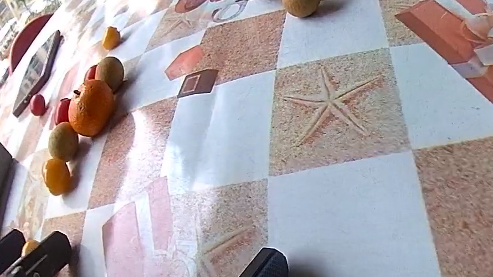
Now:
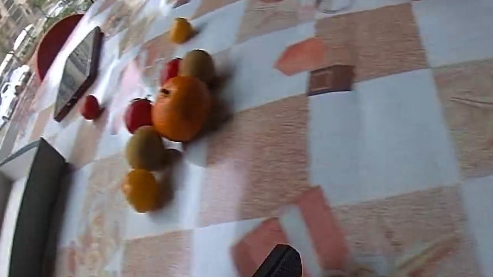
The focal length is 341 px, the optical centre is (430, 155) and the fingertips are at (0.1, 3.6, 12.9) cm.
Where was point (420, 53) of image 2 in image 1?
[273, 56]
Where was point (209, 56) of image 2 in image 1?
[120, 62]
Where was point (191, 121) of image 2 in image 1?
[95, 119]
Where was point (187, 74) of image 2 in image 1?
[99, 78]
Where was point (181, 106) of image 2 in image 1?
[86, 105]
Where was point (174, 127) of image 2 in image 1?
[81, 123]
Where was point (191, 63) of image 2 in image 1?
[103, 69]
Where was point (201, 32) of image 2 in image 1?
[127, 39]
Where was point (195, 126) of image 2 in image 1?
[99, 123]
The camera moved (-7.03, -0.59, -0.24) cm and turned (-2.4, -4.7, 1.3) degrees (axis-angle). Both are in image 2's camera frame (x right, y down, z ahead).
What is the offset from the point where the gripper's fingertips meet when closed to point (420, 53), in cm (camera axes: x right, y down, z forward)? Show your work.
Same point in image 1: (273, 56)
Lens distortion: too large to triangulate
Estimated depth ≈ 18.1 cm
Right of the camera ≈ -0.5 cm
Down from the camera ≈ -5.6 cm
Offset = (right, down, depth) - fingertips = (-0.5, -5.6, 18.1) - (0.1, 3.6, 12.9) = (-0.6, -9.2, 5.2) cm
Would closing now pinch that exact spot? no
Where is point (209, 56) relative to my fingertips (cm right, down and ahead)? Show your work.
Same point in image 1: (120, 62)
Lens distortion: too large to triangulate
Estimated depth ≈ 17.4 cm
Right of the camera ≈ -13.8 cm
Down from the camera ≈ -6.2 cm
Offset = (right, down, depth) - fingertips = (-13.8, -6.2, 17.4) - (0.1, 3.6, 12.9) = (-13.9, -9.8, 4.5) cm
Would closing now pinch that exact spot? no
